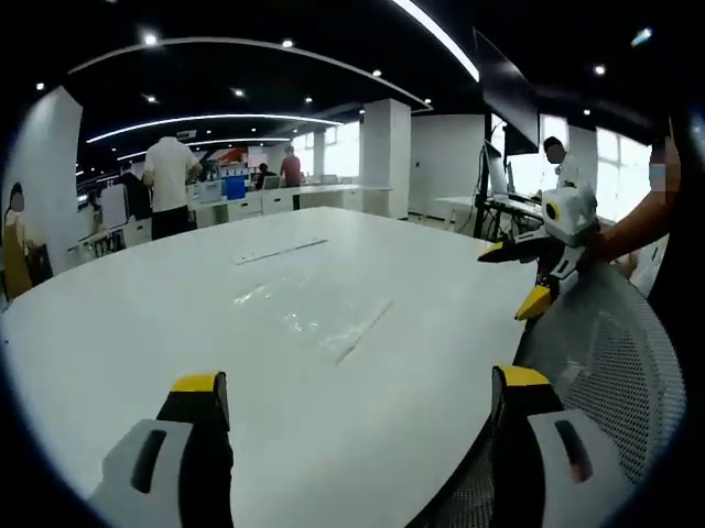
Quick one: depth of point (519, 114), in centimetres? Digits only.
68.1
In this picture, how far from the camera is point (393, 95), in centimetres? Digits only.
377.8
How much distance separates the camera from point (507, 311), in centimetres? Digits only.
35.8
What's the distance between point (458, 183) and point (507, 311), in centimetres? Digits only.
448.6
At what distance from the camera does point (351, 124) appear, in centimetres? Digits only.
498.0
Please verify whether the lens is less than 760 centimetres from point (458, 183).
Yes.
